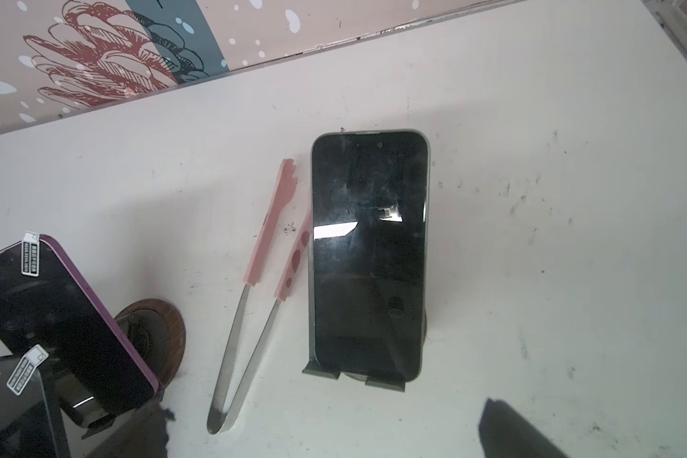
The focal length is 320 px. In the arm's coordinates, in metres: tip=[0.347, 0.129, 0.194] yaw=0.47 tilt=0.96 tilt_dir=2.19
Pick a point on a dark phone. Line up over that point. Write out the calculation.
Dark phone: at (9, 434)
Going straight down, the gripper lands at: (372, 412)
Error right in the image ≈ -0.208 m
Error up in the image ≈ -0.009 m
Image right, in the arm's axes = (cos(yaw), sin(yaw)) = (cos(0.47), sin(0.47)) = (0.892, 0.453)
Image up, in the arm's axes = (-sin(yaw), cos(yaw)) = (-0.453, 0.892)
Move = error right * image right + error up * image up = -0.208 * (0.892, 0.453) + (-0.009) * (-0.453, 0.892) = (-0.181, -0.102) m
New position = tip + move = (0.347, 0.129) + (-0.181, -0.102) = (0.166, 0.027) m
Length of the move = sqrt((-0.181)^2 + (-0.102)^2) = 0.208 m
Lined up before moving (within 0.02 m)? 0.208 >= 0.02, so no
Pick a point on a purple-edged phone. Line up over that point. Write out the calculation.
Purple-edged phone: at (48, 310)
Going straight down, the gripper lands at: (372, 412)
Error right in the image ≈ -0.219 m
Error up in the image ≈ 0.063 m
Image right, in the arm's axes = (cos(yaw), sin(yaw)) = (cos(0.47), sin(0.47)) = (0.892, 0.453)
Image up, in the arm's axes = (-sin(yaw), cos(yaw)) = (-0.453, 0.892)
Move = error right * image right + error up * image up = -0.219 * (0.892, 0.453) + 0.063 * (-0.453, 0.892) = (-0.224, -0.043) m
New position = tip + move = (0.347, 0.129) + (-0.224, -0.043) = (0.123, 0.086) m
Length of the move = sqrt((-0.224)^2 + (-0.043)^2) = 0.228 m
Lined up before moving (within 0.02 m)? 0.228 >= 0.02, so no
